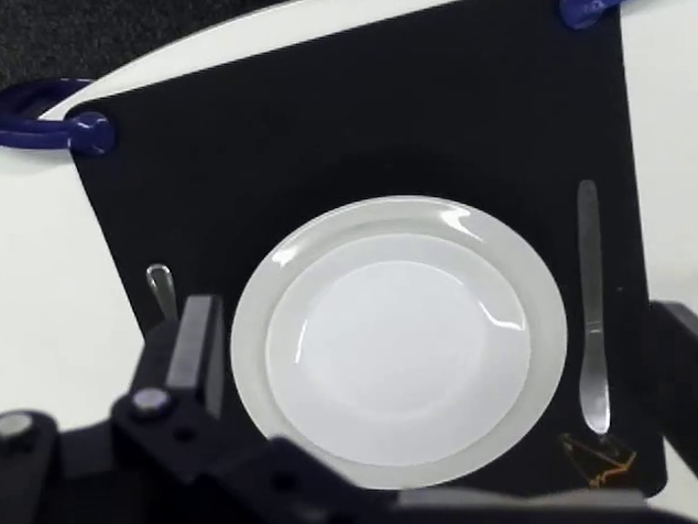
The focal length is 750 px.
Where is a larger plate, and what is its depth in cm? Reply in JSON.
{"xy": [249, 348], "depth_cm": 54.9}
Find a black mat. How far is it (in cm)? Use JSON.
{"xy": [353, 110], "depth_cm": 50.5}
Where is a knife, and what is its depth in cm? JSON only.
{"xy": [591, 309], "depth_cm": 55.5}
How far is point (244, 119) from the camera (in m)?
0.51
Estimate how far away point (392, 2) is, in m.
0.48
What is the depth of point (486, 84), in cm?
49.6
